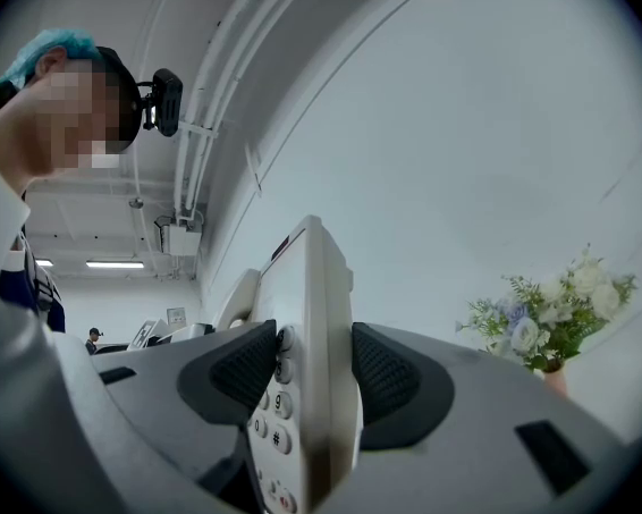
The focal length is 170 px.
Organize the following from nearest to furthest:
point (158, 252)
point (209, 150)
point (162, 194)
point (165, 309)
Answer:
point (209, 150)
point (162, 194)
point (158, 252)
point (165, 309)

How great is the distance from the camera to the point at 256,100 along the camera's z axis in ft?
4.180

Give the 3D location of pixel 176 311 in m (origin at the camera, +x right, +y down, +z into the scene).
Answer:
(-3.785, 1.529, 3.609)

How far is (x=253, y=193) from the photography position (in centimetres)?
128.2

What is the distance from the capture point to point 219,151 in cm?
185.1

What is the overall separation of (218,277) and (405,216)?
2.558 metres

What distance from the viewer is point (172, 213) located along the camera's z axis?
2.209m

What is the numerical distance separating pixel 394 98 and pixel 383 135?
0.159 m

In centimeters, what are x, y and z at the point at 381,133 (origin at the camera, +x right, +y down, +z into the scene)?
(22.0, -42.9, 49.8)

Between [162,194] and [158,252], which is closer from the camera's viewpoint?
[162,194]

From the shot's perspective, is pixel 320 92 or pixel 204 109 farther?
pixel 204 109

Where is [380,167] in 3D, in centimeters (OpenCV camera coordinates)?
(20.5, -29.9, 51.8)

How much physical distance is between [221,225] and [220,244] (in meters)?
0.268

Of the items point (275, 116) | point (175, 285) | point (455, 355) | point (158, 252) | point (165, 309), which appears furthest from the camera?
point (175, 285)

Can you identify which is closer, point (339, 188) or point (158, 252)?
point (339, 188)

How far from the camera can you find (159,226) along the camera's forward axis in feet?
6.610

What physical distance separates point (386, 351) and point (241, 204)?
1.697 m

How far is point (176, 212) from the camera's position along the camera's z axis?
1.855m

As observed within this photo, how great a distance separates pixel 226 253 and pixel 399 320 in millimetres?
2007

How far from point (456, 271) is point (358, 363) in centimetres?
44.4

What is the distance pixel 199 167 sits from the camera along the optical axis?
1374 mm

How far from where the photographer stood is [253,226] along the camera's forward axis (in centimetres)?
127.8

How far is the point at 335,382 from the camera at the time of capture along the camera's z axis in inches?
3.14
